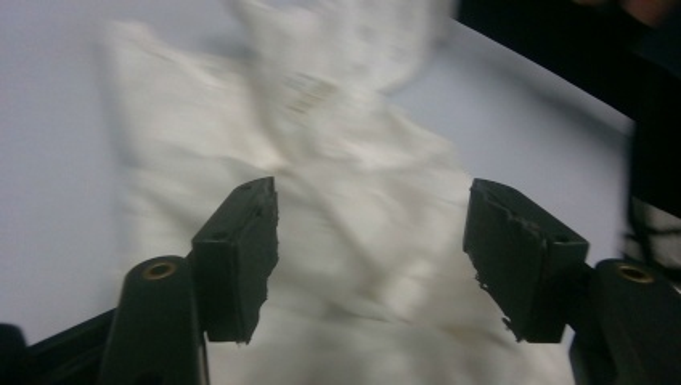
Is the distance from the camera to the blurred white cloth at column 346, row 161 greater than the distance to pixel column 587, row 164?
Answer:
no
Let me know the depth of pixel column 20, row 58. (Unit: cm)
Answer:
19.5
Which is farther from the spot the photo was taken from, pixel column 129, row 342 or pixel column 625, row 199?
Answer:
pixel column 625, row 199
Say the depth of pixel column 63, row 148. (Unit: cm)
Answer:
16.9
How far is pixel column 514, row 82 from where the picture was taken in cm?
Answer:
33.2
